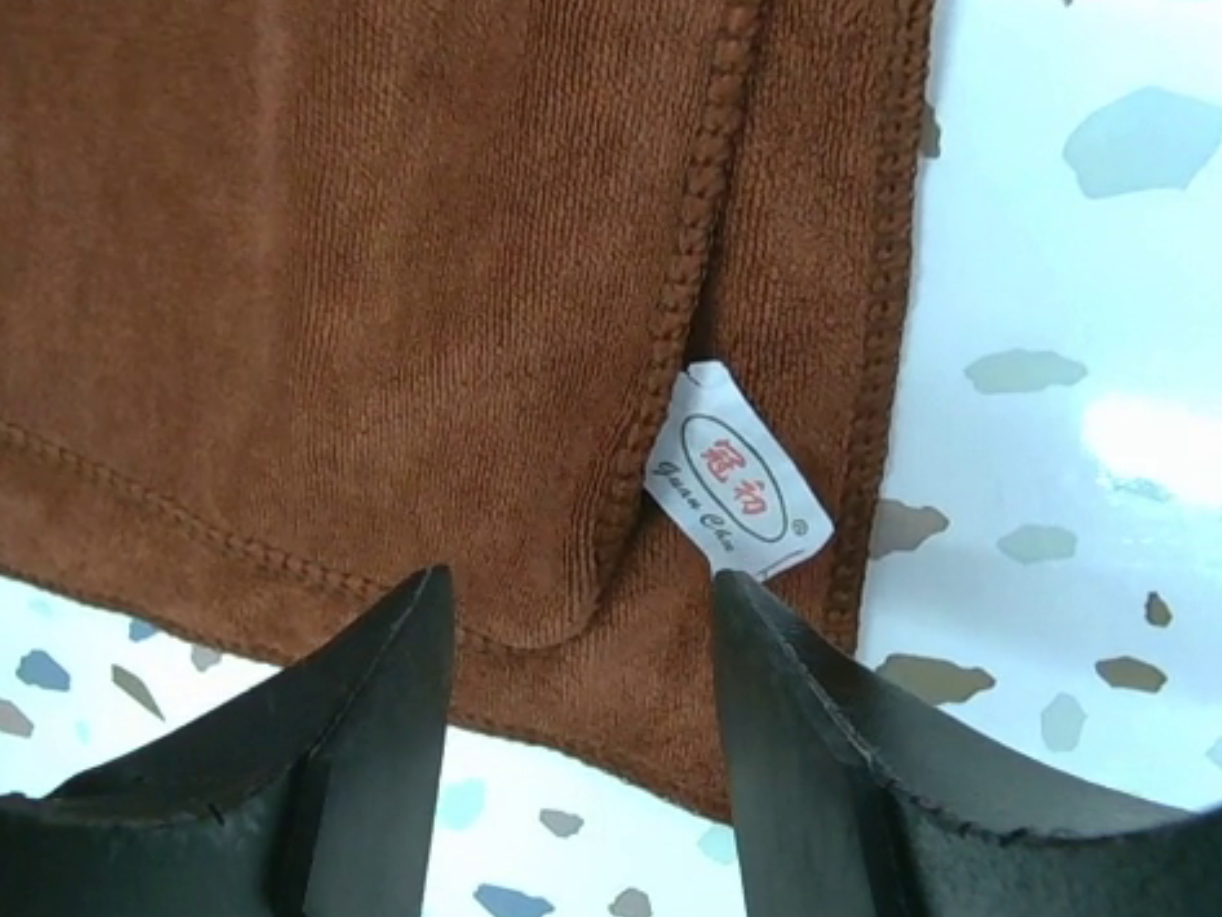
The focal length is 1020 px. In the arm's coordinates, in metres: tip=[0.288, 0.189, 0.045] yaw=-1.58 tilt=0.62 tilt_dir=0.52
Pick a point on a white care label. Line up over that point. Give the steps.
White care label: pixel (719, 476)
Where the gripper would land: (643, 516)
Error right in the image ≈ 0.013 m
Error up in the image ≈ 0.010 m
Image right, in the arm's axes = (cos(yaw), sin(yaw)) = (cos(-1.58), sin(-1.58)) = (-0.009, -1.000)
Image up, in the arm's axes = (-sin(yaw), cos(yaw)) = (1.000, -0.009)
Move = error right × image right + error up × image up = 0.013 × (-0.009, -1.000) + 0.010 × (1.000, -0.009) = (0.010, -0.013) m
New position = tip + move = (0.288, 0.189) + (0.010, -0.013) = (0.298, 0.176) m
Distance to move = √(0.010² + (-0.013)²) = 0.016 m
Lined up before moving (within 0.02 m)? 0.016 < 0.02, so yes
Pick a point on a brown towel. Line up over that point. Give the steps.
Brown towel: pixel (254, 218)
Where the gripper would land: (643, 516)
Error right in the image ≈ -0.073 m
Error up in the image ≈ 0.049 m
Image right, in the arm's axes = (cos(yaw), sin(yaw)) = (cos(-1.58), sin(-1.58)) = (-0.009, -1.000)
Image up, in the arm's axes = (-sin(yaw), cos(yaw)) = (1.000, -0.009)
Move = error right × image right + error up × image up = -0.073 × (-0.009, -1.000) + 0.049 × (1.000, -0.009) = (0.050, 0.073) m
New position = tip + move = (0.288, 0.189) + (0.050, 0.073) = (0.338, 0.262) m
Distance to move = √(0.050² + 0.073²) = 0.088 m
Lined up before moving (within 0.02 m)? 0.088 ≥ 0.02, so no
